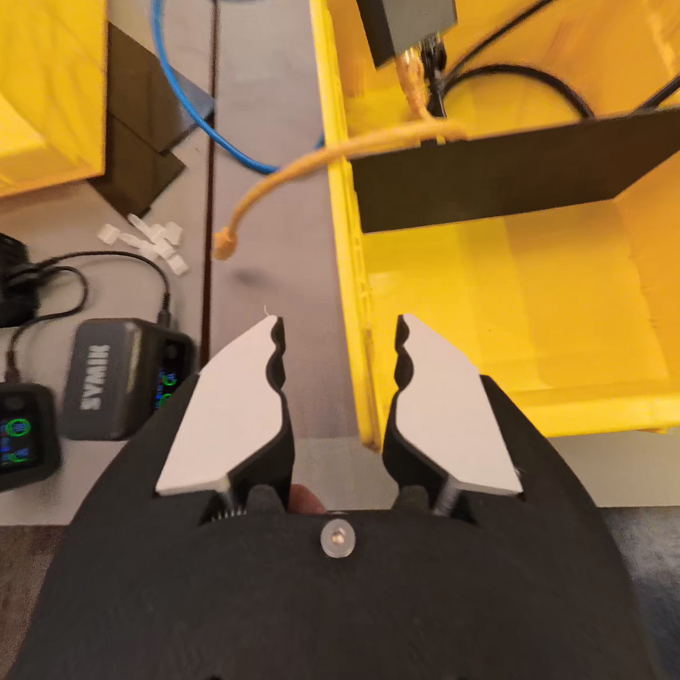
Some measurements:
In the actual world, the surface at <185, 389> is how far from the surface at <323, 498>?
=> 5.8 inches
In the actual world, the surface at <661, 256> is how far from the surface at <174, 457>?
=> 11.0 inches
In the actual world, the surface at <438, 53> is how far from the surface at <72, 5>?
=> 12.8 inches
